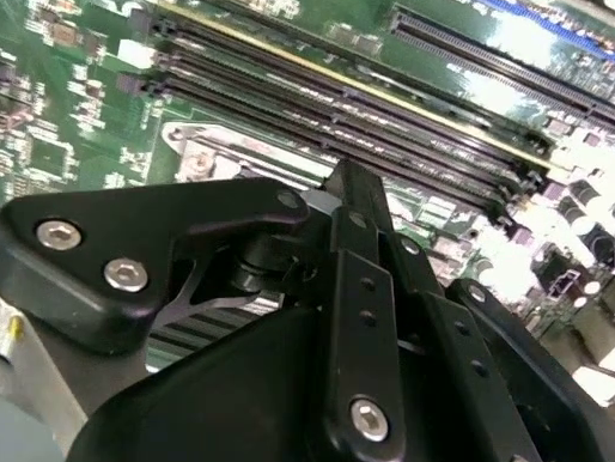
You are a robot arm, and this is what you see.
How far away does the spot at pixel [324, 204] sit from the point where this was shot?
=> I'd say 12.6 centimeters.
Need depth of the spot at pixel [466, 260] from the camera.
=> Roughly 20.2 centimeters from the viewpoint.
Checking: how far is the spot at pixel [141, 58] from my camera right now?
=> About 15.0 centimeters from the camera.
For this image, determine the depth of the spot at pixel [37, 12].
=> Looks like 16.1 centimeters.
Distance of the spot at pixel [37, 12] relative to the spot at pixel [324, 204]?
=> Around 12.3 centimeters.
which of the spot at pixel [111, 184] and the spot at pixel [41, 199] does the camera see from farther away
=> The spot at pixel [111, 184], I'd say.
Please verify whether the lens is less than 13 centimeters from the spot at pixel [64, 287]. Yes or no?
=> yes
